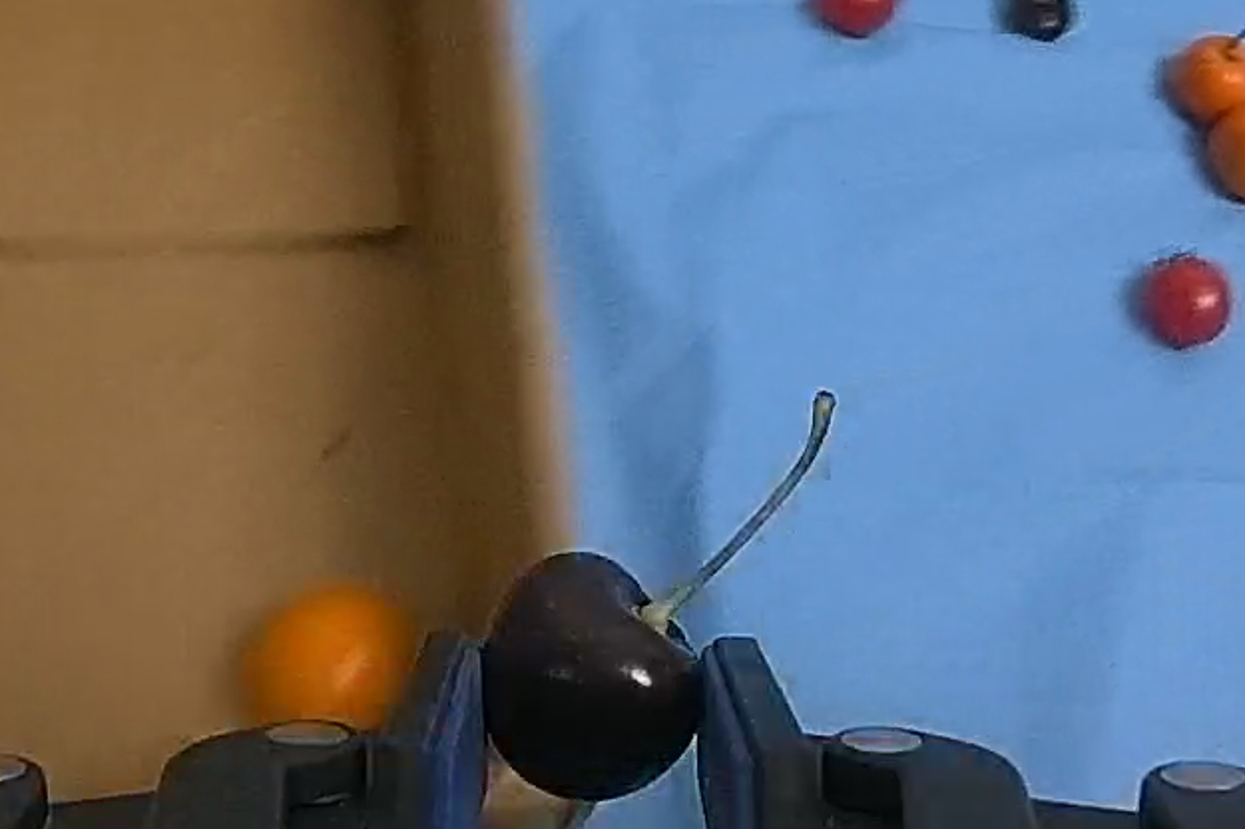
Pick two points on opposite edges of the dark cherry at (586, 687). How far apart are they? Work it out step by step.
True span ≈ 2.3 cm
Edges: (503, 605), (668, 769)
Span in the image = √((668 − 503)² + (769 − 605)²) = 233 px
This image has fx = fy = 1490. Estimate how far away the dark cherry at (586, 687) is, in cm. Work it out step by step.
Depth = focal length × true span / span in the image = 1490 × 2.3 / 233 = 14.7 cm
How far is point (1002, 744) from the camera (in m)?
0.39
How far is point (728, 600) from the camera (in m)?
0.40
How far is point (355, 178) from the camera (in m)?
0.44
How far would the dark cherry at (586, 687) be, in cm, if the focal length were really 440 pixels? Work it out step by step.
Depth = focal length × true span / span in the image = 440 × 2.3 / 233 = 4.3 cm
